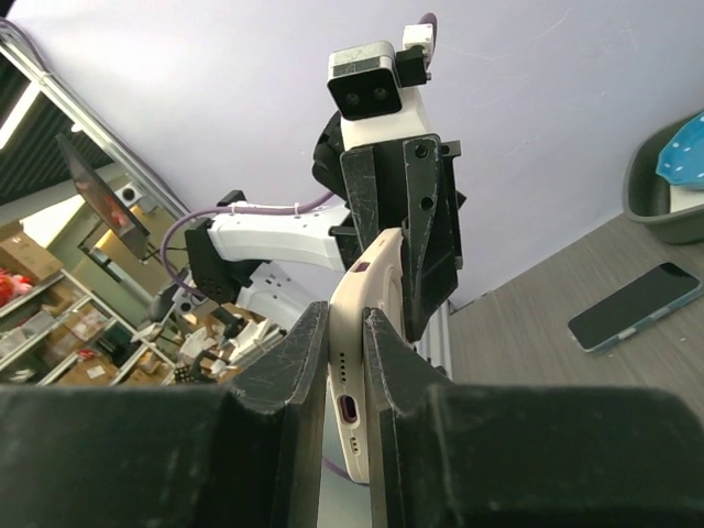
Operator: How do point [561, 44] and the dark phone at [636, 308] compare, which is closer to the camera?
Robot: dark phone at [636, 308]
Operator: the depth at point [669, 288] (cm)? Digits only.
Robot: 50.7
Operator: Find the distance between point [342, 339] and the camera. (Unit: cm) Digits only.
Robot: 14.1
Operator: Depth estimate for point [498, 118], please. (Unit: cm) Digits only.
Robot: 71.8
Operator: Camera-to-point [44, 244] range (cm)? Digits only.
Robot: 398.8
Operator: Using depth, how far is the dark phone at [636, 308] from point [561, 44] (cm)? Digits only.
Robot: 41.6
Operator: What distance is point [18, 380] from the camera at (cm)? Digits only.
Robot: 325.0
